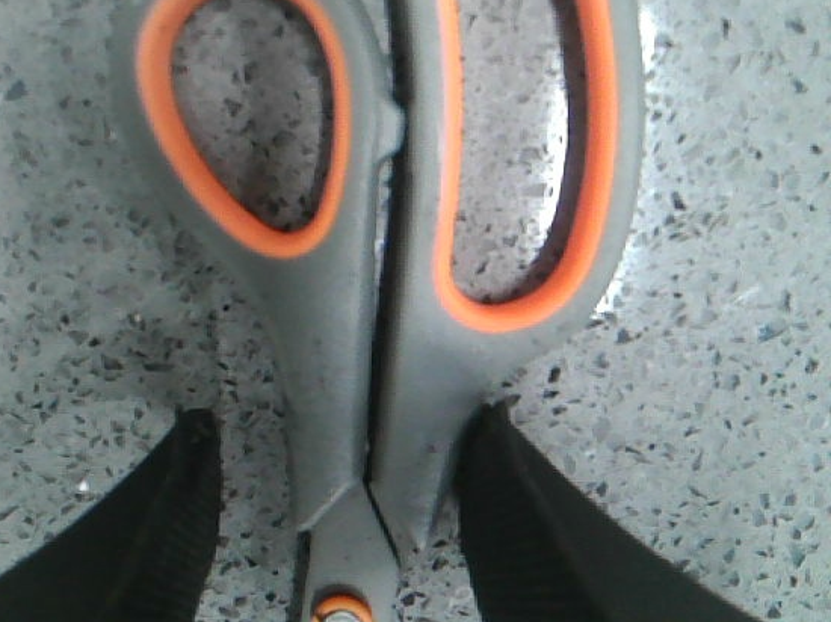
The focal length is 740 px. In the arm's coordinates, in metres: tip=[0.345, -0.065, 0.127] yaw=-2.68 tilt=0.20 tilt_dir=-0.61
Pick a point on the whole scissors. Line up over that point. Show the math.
Whole scissors: pixel (369, 483)
Spot straight below the gripper: (348, 448)
Offset right in the picture ~ 0.004 m
Offset up in the picture ~ -0.005 m
Picture right, in the arm's axes = (cos(yaw), sin(yaw)) = (cos(-2.68), sin(-2.68)) = (-0.895, -0.445)
Picture up, in the arm's axes = (-sin(yaw), cos(yaw)) = (0.445, -0.895)
Move = offset right * picture right + offset up * picture up = 0.004 * (-0.895, -0.445) + (-0.005) * (0.445, -0.895) = (-0.006, 0.003) m
Target = tip + move = (0.345, -0.065) + (-0.006, 0.003) = (0.339, -0.062) m
Distance to move = sqrt((-0.006)**2 + 0.003**2) = 0.007 m
Already lined up (within 0.02 m)? 0.007 < 0.02, so yes
